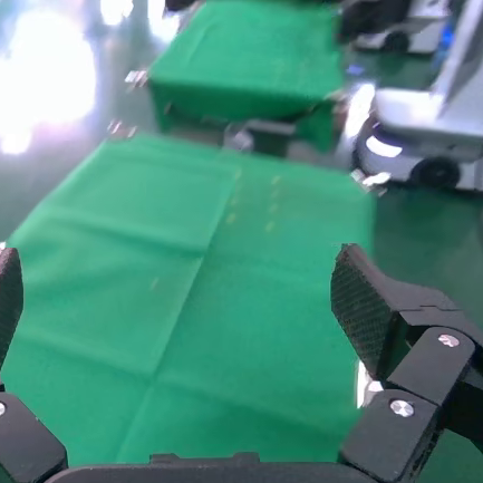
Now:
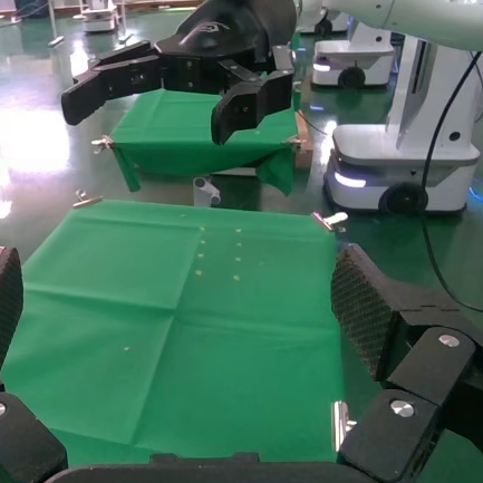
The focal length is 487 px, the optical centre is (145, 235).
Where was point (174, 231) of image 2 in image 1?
[208, 174]
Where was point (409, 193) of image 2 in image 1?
[443, 168]
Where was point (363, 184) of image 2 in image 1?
[396, 153]
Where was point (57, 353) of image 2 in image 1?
[83, 280]
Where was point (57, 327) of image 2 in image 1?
[84, 255]
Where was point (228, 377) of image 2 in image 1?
[255, 323]
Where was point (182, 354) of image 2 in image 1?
[210, 295]
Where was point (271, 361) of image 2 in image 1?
[300, 313]
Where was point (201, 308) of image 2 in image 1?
[231, 253]
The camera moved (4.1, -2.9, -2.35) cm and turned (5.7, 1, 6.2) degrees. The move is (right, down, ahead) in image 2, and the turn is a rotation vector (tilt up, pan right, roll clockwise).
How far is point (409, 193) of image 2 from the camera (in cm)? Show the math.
Match in image 1: (443, 168)
Lens distortion: small
With the camera's turn undone = (443, 168) rotated by (-5.7, -1, -6.2) degrees = (422, 187)
Parallax in x = 422 − 409 = 13 px
Pixels from centre = 422 − 145 = 277 px
Depth = (focal length × move right − pixels from centre × move ahead) / parallax = (487 × 4.1 − 277 × (-2.35)) / 13 = (1996.7 − (-650.95)) / 13 = 2647.65 / 13 = 203.7 cm
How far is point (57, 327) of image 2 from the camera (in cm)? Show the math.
Match in image 1: (84, 255)
Lens distortion: small
With the camera's turn undone = (84, 255) rotated by (-5.7, -1, -6.2) degrees = (80, 311)
Parallax in x = 80 − 57 = 23 px
Pixels from centre = 80 − 145 = -65 px
Depth = (focal length × move right − pixels from centre × move ahead) / parallax = (487 × 4.1 − (-65) × (-2.35)) / 23 = (1996.7 − 152.75) / 23 = 1843.95 / 23 = 80.2 cm
